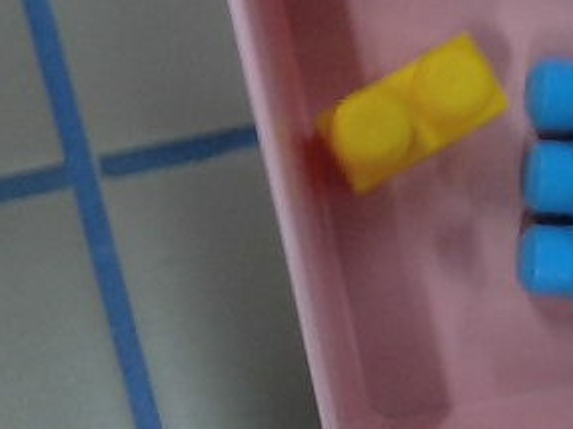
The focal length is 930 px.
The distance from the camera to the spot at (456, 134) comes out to 32.7 cm.
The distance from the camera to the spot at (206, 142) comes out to 37.5 cm.
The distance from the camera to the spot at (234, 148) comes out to 37.4 cm.
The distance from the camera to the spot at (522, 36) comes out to 36.2 cm.
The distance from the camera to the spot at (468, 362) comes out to 36.2 cm.
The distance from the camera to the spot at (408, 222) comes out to 36.4 cm.
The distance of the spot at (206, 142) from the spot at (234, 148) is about 1.1 cm.
